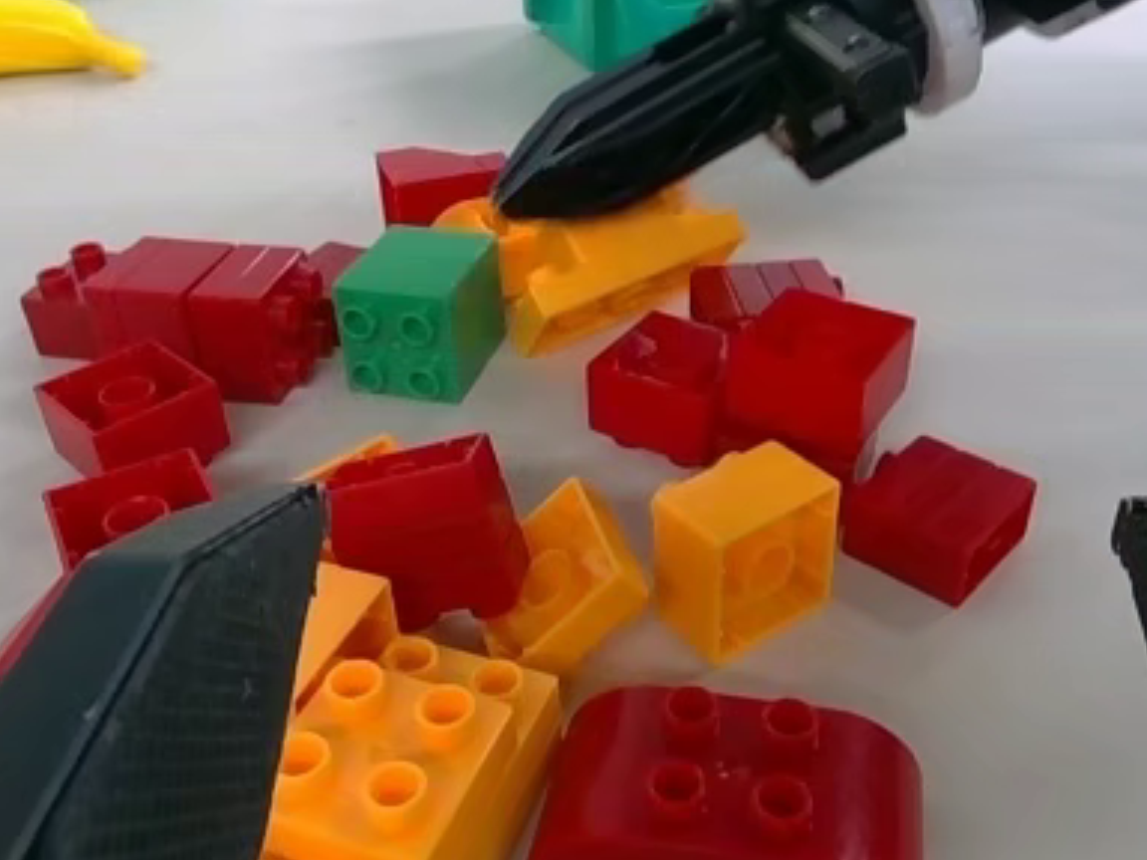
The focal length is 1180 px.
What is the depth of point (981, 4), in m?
0.277
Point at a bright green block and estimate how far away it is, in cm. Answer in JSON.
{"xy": [416, 312], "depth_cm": 28.2}
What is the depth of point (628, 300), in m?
0.319
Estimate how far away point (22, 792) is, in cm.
6.0
